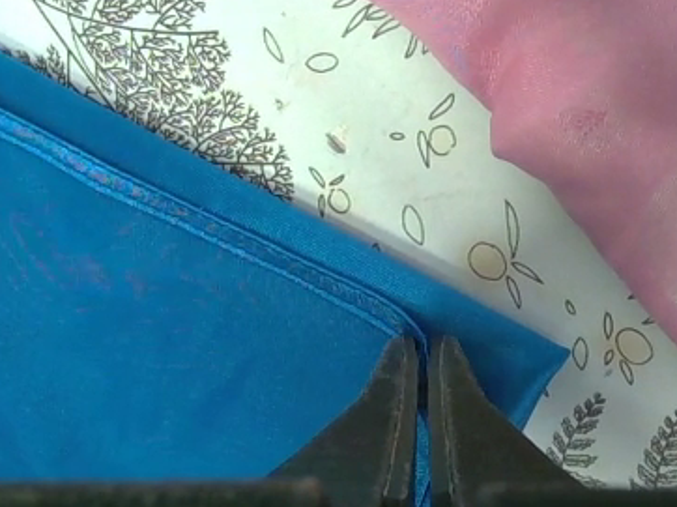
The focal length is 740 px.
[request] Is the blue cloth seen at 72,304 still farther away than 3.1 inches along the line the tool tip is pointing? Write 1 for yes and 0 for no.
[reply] 0
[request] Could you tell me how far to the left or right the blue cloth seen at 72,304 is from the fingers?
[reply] 3.8 inches to the left
